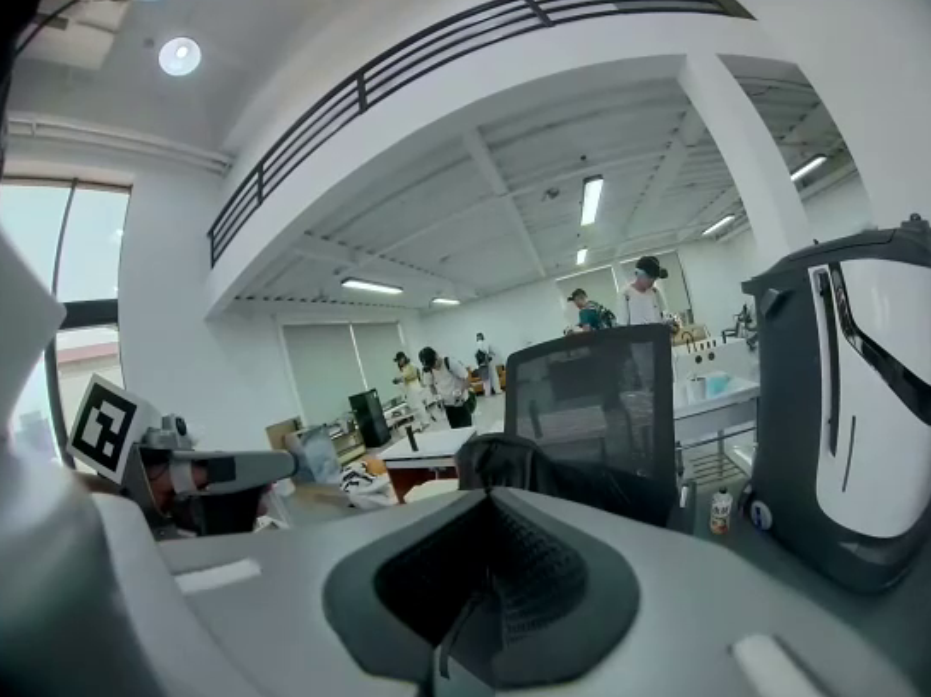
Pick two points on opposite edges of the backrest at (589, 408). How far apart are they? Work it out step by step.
True size ≈ 33.1 cm
Opposite edges: (589, 333), (589, 463)
Size in the image = 463 - 333 = 130 px
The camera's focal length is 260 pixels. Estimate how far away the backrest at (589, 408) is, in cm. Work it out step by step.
Distance = focal length · true size / size in the image = 260 · 33.1 / 130 = 66.2 cm
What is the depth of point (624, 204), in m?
3.263
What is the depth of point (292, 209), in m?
1.573
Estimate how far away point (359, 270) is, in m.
3.416
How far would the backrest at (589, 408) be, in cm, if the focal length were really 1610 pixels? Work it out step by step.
Distance = focal length · true size / size in the image = 1610 · 33.1 / 130 = 409.9 cm
